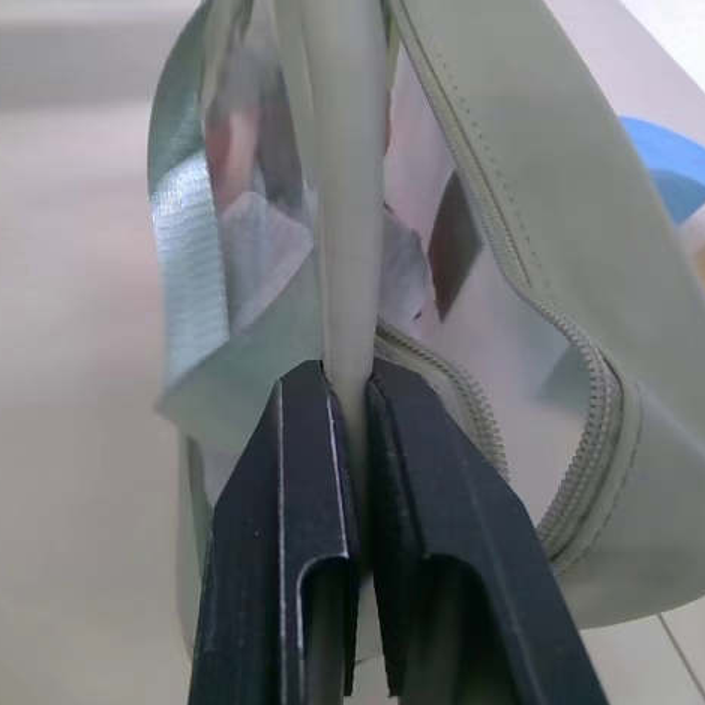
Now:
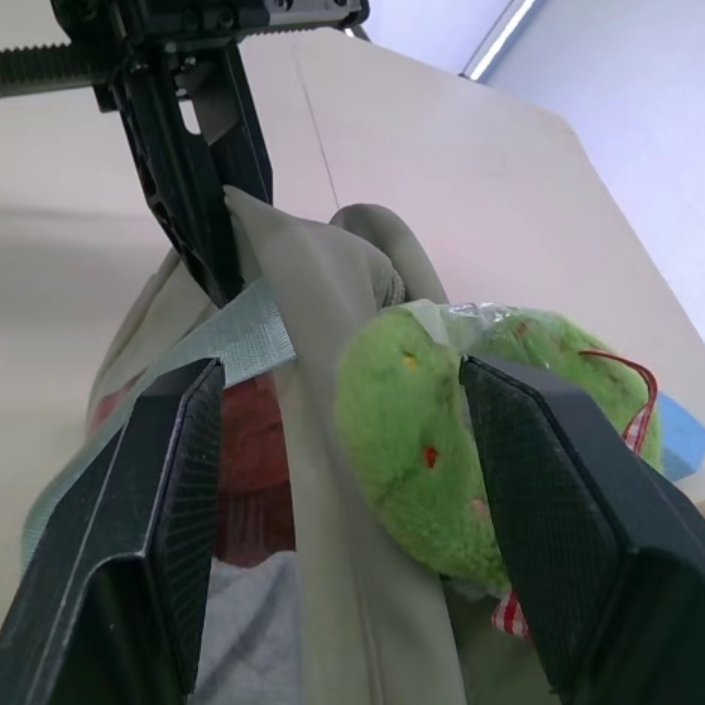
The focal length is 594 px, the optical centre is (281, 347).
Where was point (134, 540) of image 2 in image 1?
on the gripper
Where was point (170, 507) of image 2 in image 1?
on the gripper
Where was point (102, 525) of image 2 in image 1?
on the gripper
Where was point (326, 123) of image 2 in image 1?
out of view
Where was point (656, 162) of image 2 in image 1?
out of view
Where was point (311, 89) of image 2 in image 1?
out of view
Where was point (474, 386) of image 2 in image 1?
on the gripper
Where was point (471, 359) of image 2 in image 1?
on the gripper
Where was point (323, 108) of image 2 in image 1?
out of view
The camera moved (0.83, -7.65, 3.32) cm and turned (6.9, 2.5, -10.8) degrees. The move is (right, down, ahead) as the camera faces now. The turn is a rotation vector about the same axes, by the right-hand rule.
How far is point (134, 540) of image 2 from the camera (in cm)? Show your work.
Same point in image 1: it moves with the camera, so can't triangulate
Estimated depth ~ 6.0 cm
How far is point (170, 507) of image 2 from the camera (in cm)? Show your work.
Same point in image 1: it moves with the camera, so can't triangulate
Estimated depth ~ 6.5 cm
